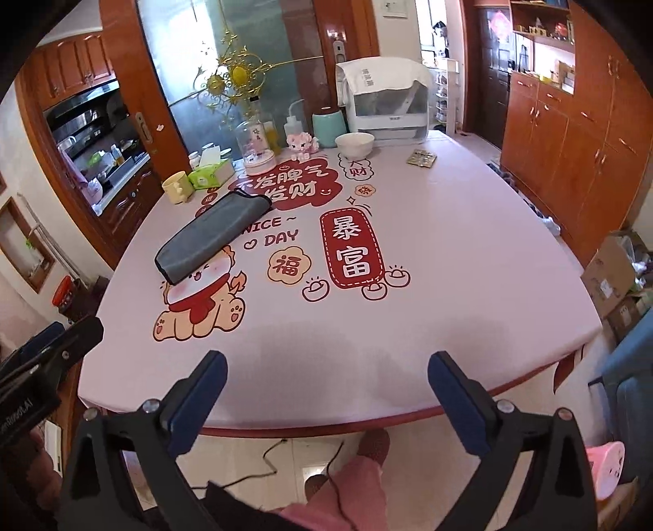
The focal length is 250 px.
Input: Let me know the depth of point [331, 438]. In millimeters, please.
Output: 865 millimeters
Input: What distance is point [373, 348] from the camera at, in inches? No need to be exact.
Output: 13 inches
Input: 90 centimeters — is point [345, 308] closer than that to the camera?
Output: Yes
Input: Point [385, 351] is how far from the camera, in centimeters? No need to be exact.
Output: 32 centimeters
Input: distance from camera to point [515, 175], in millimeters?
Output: 1597 millimeters
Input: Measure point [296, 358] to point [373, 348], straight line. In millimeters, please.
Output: 107 millimeters
